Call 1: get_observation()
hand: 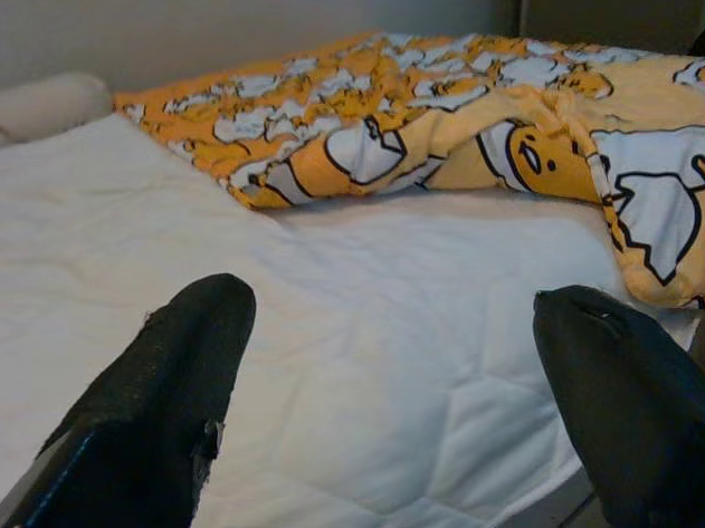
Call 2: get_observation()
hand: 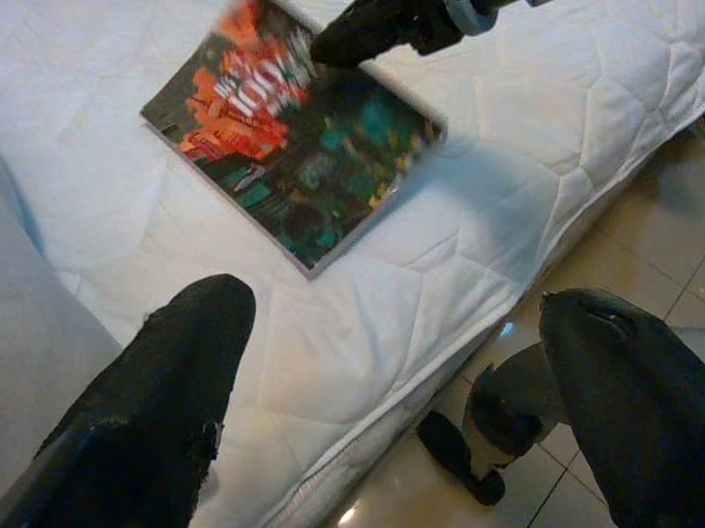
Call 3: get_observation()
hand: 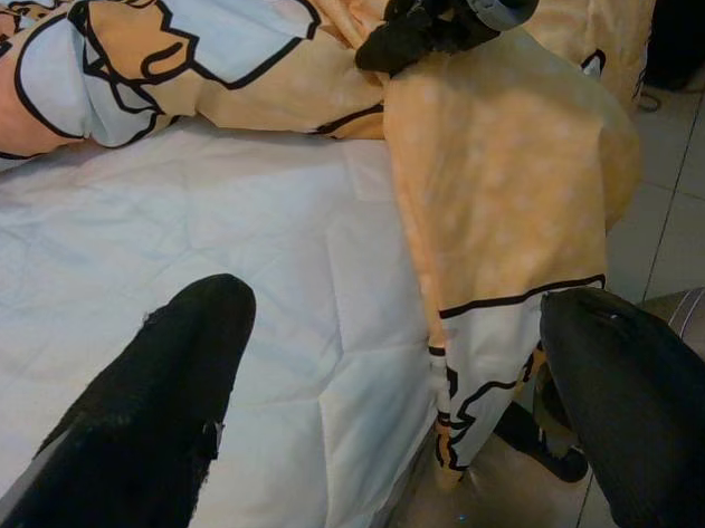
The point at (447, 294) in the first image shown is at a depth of 43.8 centimetres.
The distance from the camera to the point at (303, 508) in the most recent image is 26.7 centimetres.
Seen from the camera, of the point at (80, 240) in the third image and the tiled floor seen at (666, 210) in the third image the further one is the tiled floor seen at (666, 210) in the third image.
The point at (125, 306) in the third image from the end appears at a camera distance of 49.0 centimetres.
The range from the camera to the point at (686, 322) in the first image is 45.1 centimetres.
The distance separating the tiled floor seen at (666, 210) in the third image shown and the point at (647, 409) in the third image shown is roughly 114.2 centimetres.
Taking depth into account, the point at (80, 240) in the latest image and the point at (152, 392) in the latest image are 32.1 centimetres apart.
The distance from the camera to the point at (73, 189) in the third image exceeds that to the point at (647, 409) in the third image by 29.1 centimetres.
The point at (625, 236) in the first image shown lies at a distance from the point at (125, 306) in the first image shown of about 51.9 centimetres.
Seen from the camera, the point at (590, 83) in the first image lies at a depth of 79.6 centimetres.
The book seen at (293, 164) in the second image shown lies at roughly 35.2 centimetres from the camera.
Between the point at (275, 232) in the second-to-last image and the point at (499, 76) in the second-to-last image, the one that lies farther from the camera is the point at (499, 76) in the second-to-last image.
